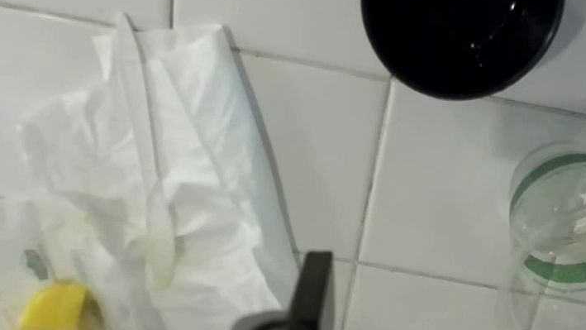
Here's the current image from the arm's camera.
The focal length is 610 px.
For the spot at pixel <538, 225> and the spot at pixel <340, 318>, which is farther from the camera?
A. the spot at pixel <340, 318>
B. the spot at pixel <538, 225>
A. the spot at pixel <340, 318>
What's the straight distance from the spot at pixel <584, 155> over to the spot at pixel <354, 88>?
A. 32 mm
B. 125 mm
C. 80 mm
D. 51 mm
B. 125 mm
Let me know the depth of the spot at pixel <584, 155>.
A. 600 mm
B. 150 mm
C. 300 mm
C. 300 mm
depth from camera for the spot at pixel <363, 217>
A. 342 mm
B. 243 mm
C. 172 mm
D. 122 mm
A. 342 mm
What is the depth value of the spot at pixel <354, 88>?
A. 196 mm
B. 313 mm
B. 313 mm
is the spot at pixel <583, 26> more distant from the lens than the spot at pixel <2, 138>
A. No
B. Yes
A. No
